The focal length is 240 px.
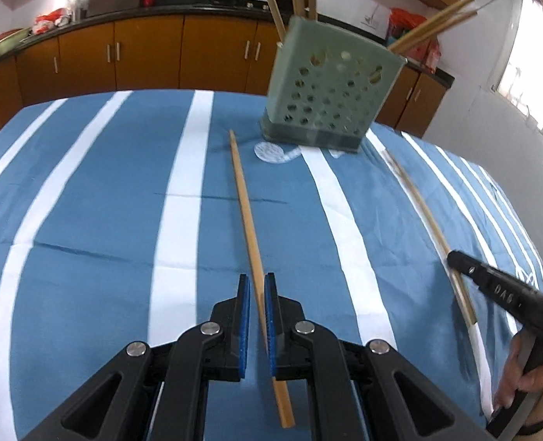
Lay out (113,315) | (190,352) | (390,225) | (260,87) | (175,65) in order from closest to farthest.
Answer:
(190,352) < (113,315) < (390,225) < (175,65) < (260,87)

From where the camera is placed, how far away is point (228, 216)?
17.8 centimetres

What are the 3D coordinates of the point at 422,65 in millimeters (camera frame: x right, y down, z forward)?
(1234, -1228, 1333)

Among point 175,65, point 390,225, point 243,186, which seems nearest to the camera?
point 243,186

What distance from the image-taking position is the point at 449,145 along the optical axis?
57.13 inches

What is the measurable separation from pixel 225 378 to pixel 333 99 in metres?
0.257

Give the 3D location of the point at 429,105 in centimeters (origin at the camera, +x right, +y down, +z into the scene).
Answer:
(128.2, -91.3, 145.2)

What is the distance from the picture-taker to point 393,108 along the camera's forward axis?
146.2 cm

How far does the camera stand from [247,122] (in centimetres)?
27.9

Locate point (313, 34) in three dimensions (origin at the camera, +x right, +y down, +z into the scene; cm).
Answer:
(4.1, -16.6, 16.6)

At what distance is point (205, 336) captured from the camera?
0.222 feet

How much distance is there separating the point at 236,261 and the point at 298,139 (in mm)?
173

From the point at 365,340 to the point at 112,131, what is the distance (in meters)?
0.313

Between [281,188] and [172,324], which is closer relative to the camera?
[172,324]

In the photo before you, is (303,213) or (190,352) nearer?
(190,352)

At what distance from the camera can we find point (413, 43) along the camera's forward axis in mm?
169

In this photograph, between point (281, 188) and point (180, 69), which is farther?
point (180, 69)

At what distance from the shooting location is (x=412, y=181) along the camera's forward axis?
0.291 m

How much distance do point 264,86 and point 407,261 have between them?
4.383ft

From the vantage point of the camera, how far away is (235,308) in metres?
0.087

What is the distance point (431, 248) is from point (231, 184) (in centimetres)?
21.4

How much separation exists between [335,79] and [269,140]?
0.102 meters

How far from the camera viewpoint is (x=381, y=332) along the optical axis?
0.142 meters
